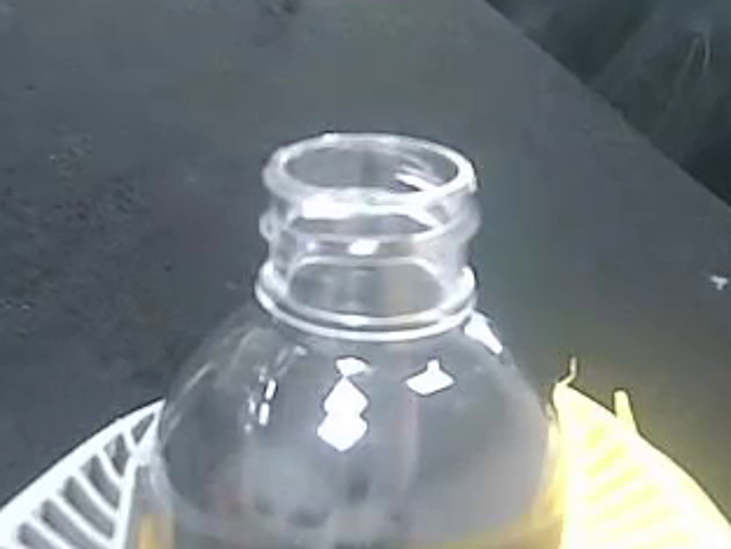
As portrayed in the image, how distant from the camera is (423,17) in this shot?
45.3 centimetres

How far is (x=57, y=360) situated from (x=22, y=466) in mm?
31

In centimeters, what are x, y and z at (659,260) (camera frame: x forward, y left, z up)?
(39.8, -11.0, 0.5)

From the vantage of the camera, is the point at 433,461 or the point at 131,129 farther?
the point at 131,129

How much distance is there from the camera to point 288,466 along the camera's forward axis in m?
0.103

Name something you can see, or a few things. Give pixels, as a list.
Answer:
- clear bottle (351, 503)

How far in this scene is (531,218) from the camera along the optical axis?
0.383 m

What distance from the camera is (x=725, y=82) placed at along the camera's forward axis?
584 millimetres

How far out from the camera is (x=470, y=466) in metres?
0.104

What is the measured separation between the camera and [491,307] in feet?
1.104

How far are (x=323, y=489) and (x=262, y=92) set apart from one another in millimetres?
279

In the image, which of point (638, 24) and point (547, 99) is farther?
point (638, 24)

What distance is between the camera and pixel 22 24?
337mm

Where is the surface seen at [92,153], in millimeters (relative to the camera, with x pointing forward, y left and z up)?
(308, 80, 36)

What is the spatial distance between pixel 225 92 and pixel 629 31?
1.166 ft

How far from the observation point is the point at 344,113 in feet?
1.239

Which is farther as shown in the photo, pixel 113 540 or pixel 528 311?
pixel 528 311

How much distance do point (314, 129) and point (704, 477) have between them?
0.168 m
